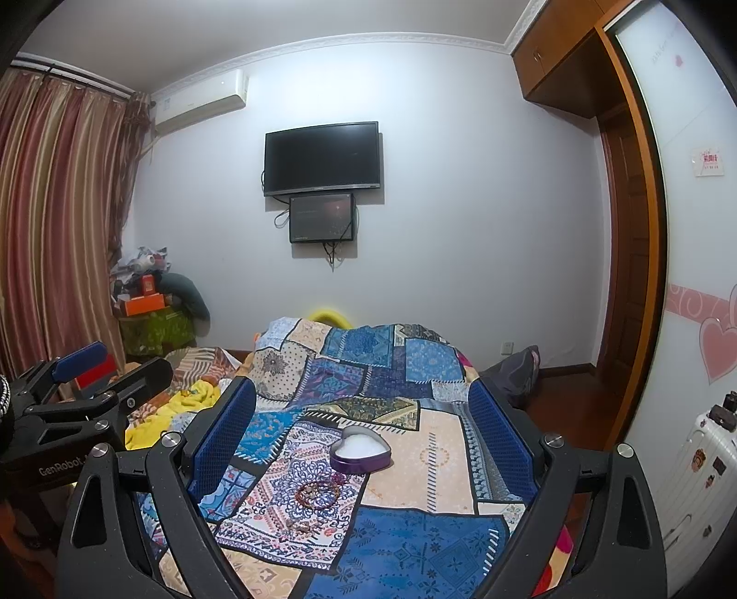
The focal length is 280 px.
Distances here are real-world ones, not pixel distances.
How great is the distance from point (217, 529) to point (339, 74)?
2232 millimetres

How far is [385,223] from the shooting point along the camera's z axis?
1660mm

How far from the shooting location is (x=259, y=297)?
6.009 ft

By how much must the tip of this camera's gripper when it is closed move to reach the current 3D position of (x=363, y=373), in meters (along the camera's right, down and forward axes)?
(0.014, 0.187, 0.778)

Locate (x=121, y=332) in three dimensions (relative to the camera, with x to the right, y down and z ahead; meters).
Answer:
(-1.659, 0.196, 1.475)

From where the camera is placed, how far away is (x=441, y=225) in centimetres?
162.8

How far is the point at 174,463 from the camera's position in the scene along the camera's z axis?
0.220 feet

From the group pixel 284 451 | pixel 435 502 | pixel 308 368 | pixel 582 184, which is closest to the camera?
pixel 435 502

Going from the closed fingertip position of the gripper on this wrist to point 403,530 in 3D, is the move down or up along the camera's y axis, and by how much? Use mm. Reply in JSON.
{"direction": "down", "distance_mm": 234}

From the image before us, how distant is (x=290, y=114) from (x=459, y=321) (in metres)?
1.774

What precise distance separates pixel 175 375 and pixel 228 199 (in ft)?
4.027

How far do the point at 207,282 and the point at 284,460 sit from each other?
176.2cm

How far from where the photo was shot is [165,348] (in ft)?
4.901

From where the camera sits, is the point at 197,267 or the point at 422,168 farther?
the point at 197,267

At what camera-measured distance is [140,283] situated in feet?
4.599

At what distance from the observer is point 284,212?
5.601 feet

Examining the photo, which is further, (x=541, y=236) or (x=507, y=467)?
(x=541, y=236)

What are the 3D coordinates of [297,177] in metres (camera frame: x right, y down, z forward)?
(-0.371, -0.772, 1.585)

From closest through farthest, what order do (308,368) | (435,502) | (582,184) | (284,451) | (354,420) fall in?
1. (435,502)
2. (284,451)
3. (354,420)
4. (308,368)
5. (582,184)

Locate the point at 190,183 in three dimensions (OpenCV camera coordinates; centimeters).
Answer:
(-125.5, -90.8, 172.0)

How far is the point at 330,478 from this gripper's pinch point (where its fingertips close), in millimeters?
350

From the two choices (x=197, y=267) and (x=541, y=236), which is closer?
(x=541, y=236)

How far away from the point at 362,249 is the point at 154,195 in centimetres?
178.5

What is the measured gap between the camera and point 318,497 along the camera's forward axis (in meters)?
0.341

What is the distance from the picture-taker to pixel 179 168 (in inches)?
67.10

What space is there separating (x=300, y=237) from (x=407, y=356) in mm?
1033

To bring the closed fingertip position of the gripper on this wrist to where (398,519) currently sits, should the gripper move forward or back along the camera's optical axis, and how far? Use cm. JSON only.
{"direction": "forward", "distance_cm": 15.1}
